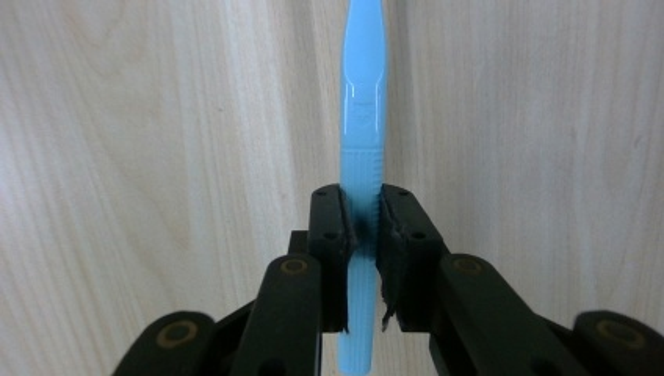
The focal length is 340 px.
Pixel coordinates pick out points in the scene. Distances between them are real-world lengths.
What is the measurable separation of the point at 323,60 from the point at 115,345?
6.51 inches

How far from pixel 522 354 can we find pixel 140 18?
15.5 cm

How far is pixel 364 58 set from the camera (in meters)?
0.074

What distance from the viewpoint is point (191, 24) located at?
0.417 feet

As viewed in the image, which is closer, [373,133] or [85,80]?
[373,133]

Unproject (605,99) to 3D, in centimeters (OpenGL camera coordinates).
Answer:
(10.2, 3.3, -12.6)

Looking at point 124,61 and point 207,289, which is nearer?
point 124,61

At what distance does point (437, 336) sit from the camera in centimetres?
7.1

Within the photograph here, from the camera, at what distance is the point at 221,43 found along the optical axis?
0.128m

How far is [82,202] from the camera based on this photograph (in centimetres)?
14.7

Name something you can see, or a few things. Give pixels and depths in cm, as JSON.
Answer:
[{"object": "light blue toothbrush", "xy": [360, 133], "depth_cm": 7.8}]

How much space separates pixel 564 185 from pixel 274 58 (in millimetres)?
124

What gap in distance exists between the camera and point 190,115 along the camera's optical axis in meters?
0.136

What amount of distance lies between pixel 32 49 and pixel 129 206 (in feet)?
0.231

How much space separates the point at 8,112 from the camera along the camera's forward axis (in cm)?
13.9

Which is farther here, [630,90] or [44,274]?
[44,274]

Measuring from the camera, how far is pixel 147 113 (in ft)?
0.447

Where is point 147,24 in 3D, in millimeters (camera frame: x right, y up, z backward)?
(-70, 62, -128)
